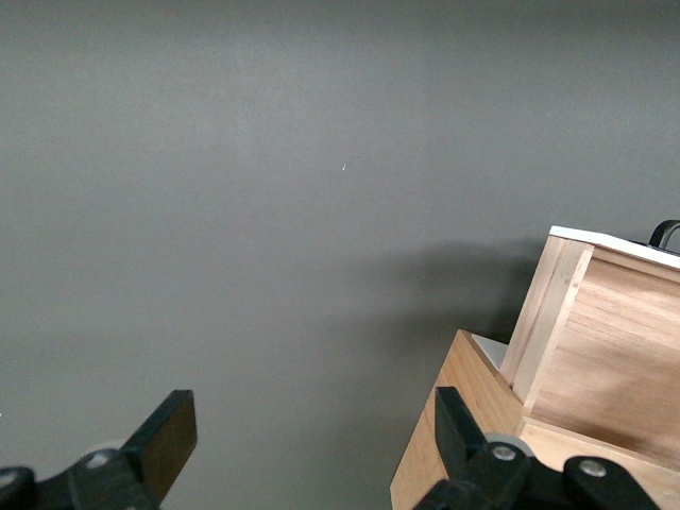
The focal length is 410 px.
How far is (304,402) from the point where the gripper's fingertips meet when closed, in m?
0.422

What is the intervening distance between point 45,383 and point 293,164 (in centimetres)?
45.7

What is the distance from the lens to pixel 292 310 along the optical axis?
535mm

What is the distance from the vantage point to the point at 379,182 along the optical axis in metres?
0.499

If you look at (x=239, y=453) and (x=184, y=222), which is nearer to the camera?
(x=184, y=222)

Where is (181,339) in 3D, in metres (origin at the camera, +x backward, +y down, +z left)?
(-0.545, 0.106, 0.215)

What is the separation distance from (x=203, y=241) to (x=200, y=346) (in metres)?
0.143

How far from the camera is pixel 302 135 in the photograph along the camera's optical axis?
48.8cm

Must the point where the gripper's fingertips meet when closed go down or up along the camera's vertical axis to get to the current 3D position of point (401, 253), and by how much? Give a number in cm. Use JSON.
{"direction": "up", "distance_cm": 7.0}

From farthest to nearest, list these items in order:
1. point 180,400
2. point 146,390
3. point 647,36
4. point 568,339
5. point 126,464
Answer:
point 146,390, point 647,36, point 568,339, point 180,400, point 126,464

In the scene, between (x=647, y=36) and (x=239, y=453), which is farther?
(x=239, y=453)

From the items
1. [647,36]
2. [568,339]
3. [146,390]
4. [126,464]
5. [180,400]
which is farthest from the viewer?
[146,390]

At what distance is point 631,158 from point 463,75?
0.227 meters

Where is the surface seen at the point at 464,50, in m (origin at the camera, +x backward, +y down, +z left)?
(-0.466, -0.238, -0.139)

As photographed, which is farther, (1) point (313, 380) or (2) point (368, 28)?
(1) point (313, 380)

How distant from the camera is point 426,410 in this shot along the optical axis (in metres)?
0.550

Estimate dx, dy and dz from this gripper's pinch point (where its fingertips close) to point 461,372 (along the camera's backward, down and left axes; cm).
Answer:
(-31.9, 7.1, -15.0)

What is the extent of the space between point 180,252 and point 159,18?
0.270 m

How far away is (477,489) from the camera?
0.088 meters

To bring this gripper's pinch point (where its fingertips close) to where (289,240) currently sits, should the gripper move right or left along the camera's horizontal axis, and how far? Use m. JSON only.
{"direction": "left", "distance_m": 0.057}

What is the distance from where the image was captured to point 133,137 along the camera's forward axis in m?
0.491

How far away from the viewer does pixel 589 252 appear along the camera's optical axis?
1.125 ft

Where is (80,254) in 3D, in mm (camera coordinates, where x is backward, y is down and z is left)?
(-522, -7, 336)

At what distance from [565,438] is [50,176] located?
0.618 m

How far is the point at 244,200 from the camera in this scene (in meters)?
0.505

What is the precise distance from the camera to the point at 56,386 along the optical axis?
1.846 ft

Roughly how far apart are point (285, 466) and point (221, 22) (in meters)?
0.581
